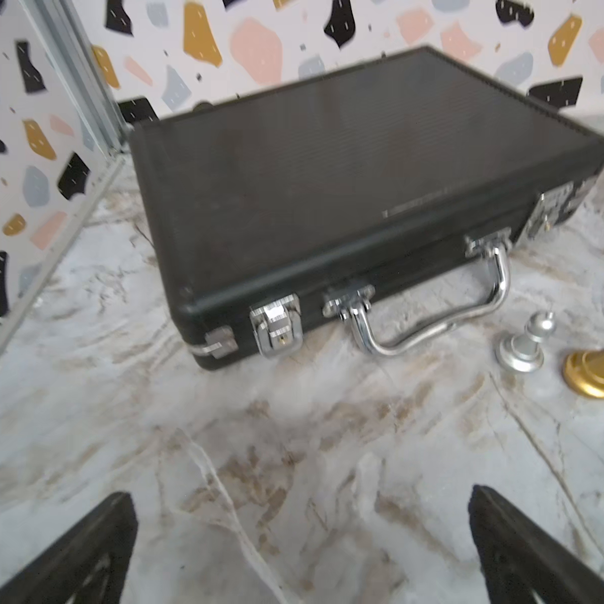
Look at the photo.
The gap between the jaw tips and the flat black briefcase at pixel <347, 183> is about 174 millimeters.
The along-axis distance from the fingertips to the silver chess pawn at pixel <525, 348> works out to 103 millimeters.
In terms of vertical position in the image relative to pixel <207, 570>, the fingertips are further up.
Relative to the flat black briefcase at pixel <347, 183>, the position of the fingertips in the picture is lower.
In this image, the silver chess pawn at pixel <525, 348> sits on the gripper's right.
